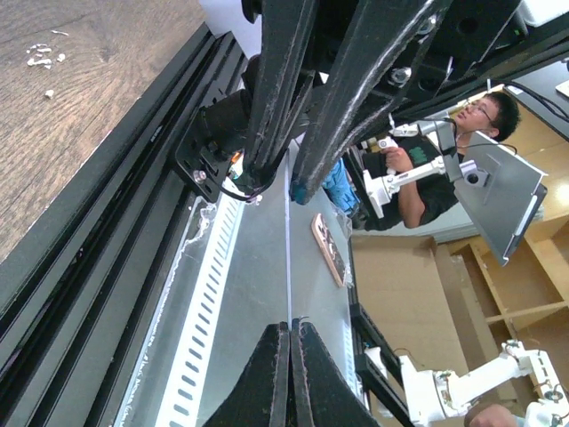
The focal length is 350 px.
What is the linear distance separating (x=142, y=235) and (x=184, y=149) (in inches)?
4.51

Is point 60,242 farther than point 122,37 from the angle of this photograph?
No

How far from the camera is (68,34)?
0.284m

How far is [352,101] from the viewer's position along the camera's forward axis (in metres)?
0.089

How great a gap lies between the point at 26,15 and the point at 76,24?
46 millimetres

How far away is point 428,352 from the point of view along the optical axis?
118.17 inches

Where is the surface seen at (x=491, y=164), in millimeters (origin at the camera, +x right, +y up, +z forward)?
(470, 121, 799)

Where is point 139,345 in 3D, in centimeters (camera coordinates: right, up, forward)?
(-10.4, -9.0, 24.2)

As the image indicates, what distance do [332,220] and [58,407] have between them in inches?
26.96

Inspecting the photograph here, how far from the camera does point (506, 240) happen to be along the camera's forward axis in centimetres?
69.1

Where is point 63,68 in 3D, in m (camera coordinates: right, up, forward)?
(-0.174, 0.115, 0.267)

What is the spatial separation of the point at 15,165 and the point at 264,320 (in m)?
0.282

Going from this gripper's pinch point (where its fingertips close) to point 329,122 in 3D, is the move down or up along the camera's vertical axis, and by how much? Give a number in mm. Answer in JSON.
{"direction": "up", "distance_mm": 59}

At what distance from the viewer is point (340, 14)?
129 mm

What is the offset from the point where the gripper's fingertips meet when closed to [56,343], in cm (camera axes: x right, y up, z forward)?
(-13.3, -3.8, 10.1)

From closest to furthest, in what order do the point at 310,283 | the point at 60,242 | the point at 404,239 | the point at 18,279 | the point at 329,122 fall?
the point at 329,122 → the point at 18,279 → the point at 60,242 → the point at 310,283 → the point at 404,239

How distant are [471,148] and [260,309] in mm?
742

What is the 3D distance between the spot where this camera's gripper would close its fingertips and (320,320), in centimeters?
48.2

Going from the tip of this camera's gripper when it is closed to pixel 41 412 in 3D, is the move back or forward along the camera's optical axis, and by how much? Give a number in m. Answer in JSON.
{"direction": "forward", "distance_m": 0.084}

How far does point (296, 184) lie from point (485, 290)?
3.831m

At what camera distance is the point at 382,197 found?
4.625ft

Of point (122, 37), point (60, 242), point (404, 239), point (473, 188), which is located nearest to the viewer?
point (60, 242)

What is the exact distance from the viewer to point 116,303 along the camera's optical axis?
0.783 feet

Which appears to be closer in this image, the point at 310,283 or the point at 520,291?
the point at 310,283

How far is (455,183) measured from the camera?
91.4 centimetres

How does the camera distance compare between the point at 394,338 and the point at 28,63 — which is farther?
the point at 394,338

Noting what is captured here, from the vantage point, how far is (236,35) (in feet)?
2.110
